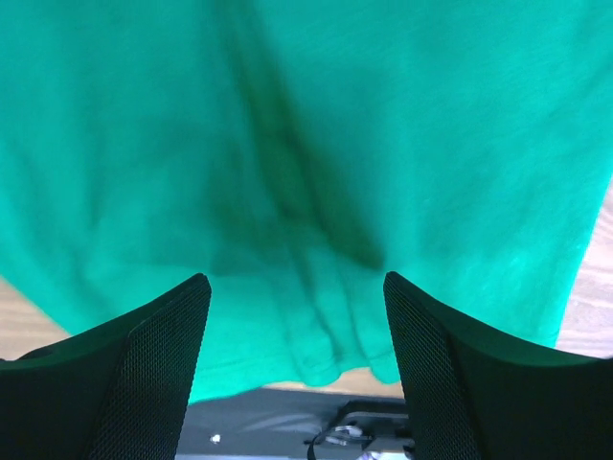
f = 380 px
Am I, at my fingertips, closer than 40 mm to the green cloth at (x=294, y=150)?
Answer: No
